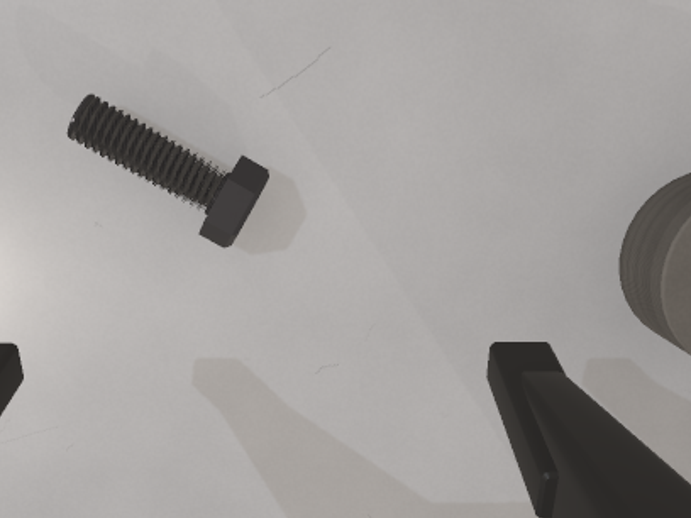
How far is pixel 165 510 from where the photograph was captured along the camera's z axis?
17.4cm

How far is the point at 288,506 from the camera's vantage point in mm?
176

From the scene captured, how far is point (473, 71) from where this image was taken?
6.31 inches

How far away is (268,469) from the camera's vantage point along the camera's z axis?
0.571 feet

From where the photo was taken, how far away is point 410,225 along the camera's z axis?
16.5 cm

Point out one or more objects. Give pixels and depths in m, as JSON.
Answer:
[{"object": "bolt", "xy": [171, 168], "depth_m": 0.148}]

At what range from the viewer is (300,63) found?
0.517 feet

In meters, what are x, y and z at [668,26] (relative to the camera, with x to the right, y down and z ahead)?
(0.065, -0.046, 0.161)

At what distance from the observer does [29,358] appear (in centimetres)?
16.6

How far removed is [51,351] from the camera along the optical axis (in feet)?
0.544
